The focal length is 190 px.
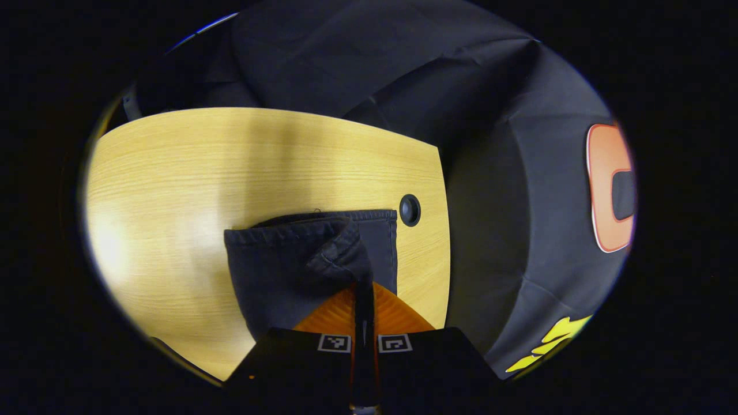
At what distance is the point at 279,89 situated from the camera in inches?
17.64

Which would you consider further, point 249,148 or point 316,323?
point 249,148

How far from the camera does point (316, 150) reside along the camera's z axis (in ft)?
0.669

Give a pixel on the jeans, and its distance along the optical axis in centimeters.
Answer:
(277, 271), 15.4 centimeters

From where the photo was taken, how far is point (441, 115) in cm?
35.9

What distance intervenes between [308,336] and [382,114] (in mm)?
575

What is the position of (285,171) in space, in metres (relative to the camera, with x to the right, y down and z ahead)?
(-0.087, -0.049, 0.179)

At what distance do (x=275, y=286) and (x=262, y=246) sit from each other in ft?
0.151

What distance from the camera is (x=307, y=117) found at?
0.195 meters

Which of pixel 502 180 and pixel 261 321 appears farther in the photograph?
pixel 502 180

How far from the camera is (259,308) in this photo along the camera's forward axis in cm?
13.6

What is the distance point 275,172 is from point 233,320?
190 millimetres

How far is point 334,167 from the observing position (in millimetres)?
219

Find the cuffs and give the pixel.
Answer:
(323,230)

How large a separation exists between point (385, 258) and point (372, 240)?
0.039m

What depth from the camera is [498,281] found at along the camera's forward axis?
289 millimetres

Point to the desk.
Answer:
(173, 172)

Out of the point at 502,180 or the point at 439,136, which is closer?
the point at 502,180

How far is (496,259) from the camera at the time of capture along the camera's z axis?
29.5 cm

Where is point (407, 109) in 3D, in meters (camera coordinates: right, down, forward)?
(0.109, -0.309, 0.410)
